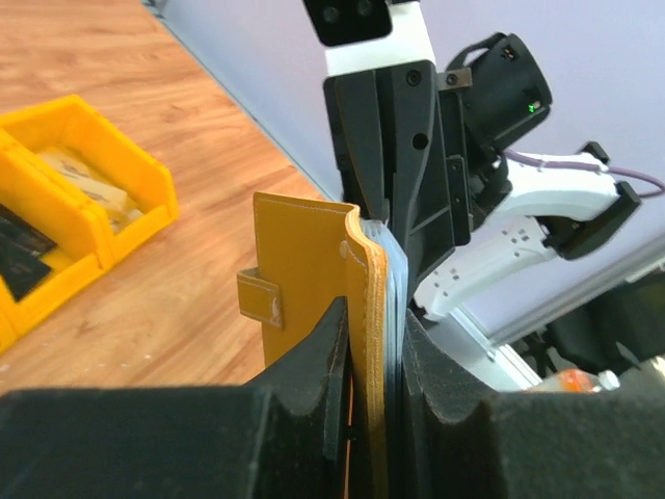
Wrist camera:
1. If I'm looking through this camera, how far away is the point at column 145, row 29?
86.6 centimeters
2. What distance is the point at column 3, row 215 from the camera at?
50.9 centimeters
3. What depth does the camera see the point at column 293, row 40 at?
89.0 centimeters
4. How far back from the lens is the point at column 125, row 67?
77.2 centimeters
